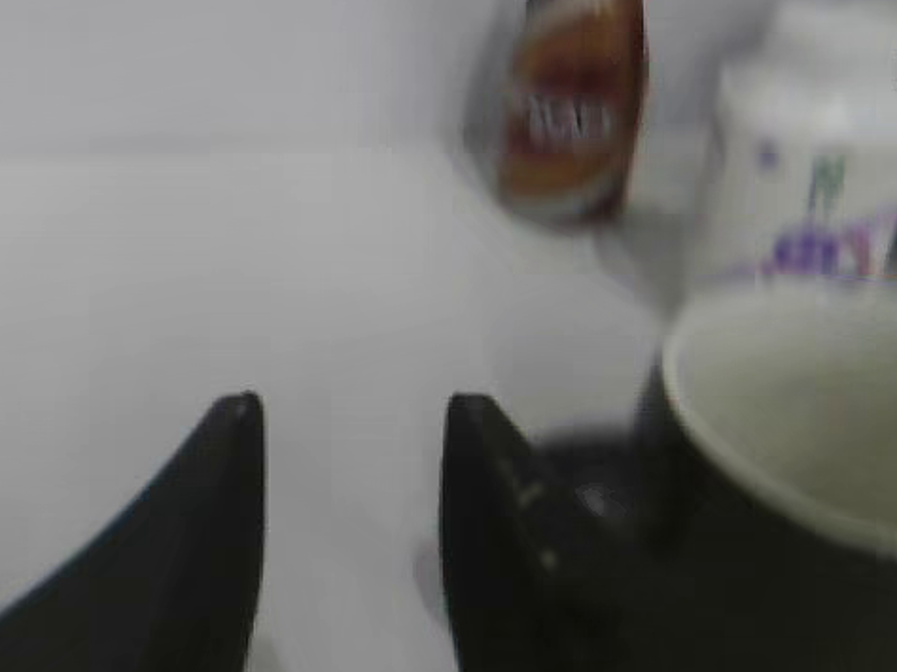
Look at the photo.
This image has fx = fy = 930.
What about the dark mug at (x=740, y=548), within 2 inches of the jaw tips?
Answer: no
